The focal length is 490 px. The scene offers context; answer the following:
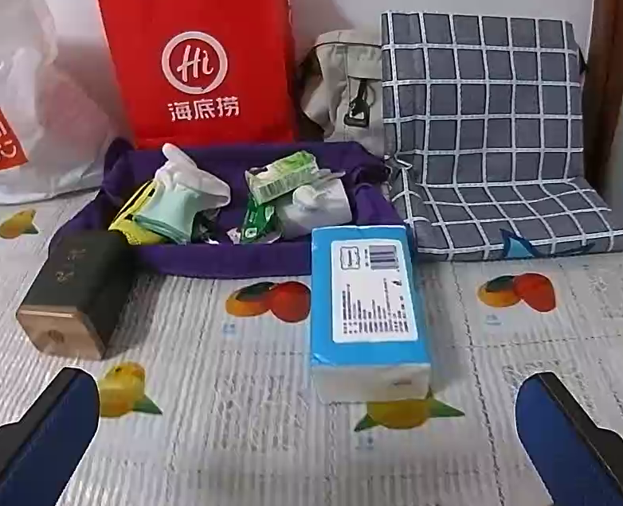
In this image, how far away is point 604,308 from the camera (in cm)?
43.6

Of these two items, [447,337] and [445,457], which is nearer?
[445,457]

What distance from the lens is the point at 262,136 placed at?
0.64m

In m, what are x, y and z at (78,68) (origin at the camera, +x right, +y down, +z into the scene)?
(-0.377, -0.296, 0.688)

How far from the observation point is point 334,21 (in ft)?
2.16

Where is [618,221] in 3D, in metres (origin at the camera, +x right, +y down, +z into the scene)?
(0.359, -0.033, 0.494)

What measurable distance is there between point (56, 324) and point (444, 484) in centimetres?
35.2

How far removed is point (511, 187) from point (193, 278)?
398 mm

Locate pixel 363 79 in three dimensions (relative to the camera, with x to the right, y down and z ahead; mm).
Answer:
(66, -219, 590)

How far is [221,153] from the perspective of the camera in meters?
0.64

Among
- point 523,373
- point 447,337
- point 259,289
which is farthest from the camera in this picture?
point 259,289

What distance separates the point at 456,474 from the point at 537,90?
0.46m

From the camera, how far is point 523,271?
48.2 centimetres

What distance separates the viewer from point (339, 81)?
23.99 inches

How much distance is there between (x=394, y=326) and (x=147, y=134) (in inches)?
17.97

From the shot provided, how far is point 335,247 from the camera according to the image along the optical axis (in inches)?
17.41

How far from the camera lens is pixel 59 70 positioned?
560 millimetres

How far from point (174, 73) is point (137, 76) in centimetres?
5.3

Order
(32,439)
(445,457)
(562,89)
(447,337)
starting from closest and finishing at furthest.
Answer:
(32,439) → (445,457) → (447,337) → (562,89)

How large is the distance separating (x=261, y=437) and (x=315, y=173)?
285mm

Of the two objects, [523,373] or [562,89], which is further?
[562,89]

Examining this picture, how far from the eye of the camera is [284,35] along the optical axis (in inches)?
22.25

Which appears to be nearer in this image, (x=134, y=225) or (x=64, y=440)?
(x=64, y=440)
